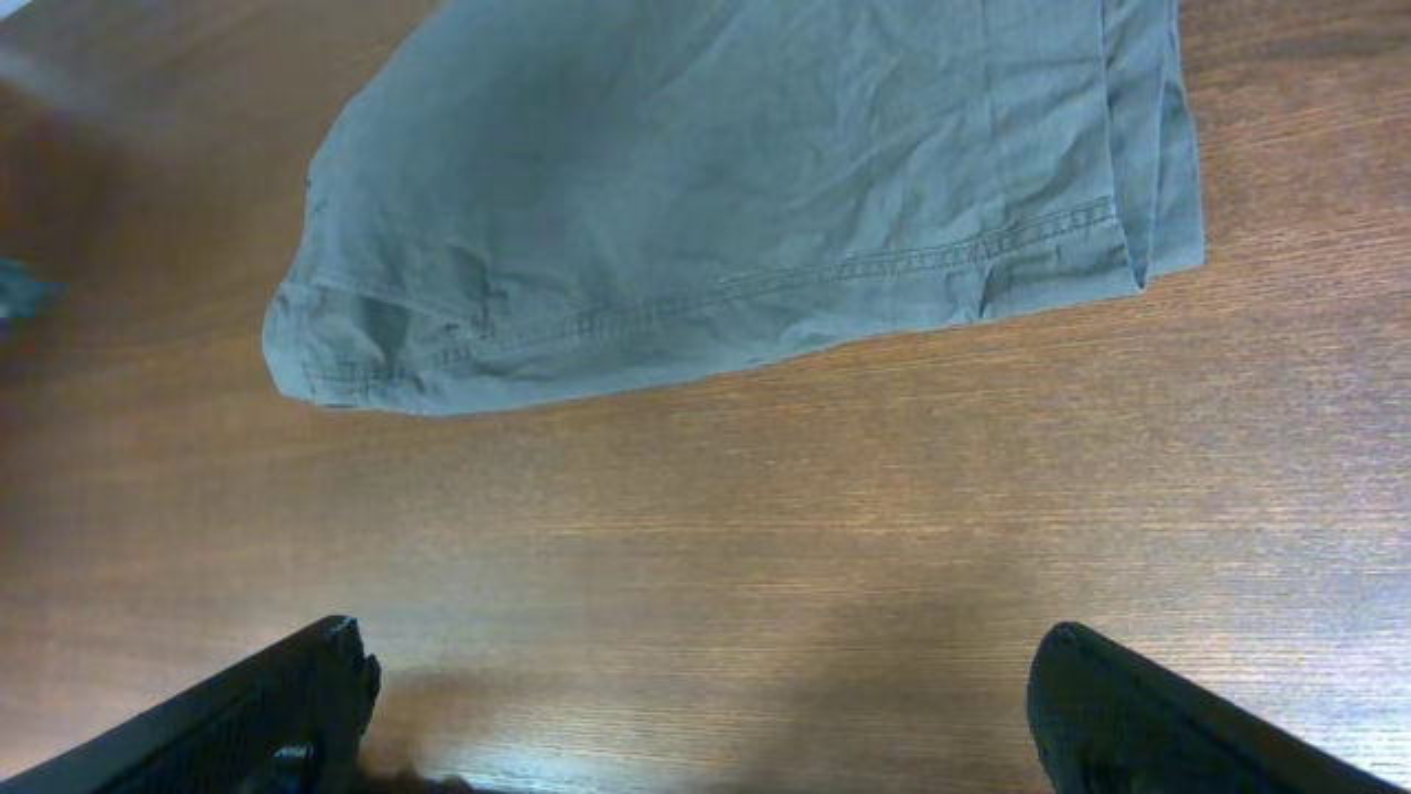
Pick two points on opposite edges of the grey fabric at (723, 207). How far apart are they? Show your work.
Physical span: about 50.6 cm
Edges: (307, 207), (1198, 207)
Span in the image = 1198 - 307 = 891 px
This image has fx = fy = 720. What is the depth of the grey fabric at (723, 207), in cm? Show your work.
Distance = focal length * physical span / span in the image = 720 * 50.6 / 891 = 40.9 cm
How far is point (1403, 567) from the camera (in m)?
0.260
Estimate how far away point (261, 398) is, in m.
0.534
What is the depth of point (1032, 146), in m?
0.319
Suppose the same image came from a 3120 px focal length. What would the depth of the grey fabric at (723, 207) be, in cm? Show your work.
Distance = focal length * physical span / span in the image = 3120 * 50.6 / 891 = 177.2 cm
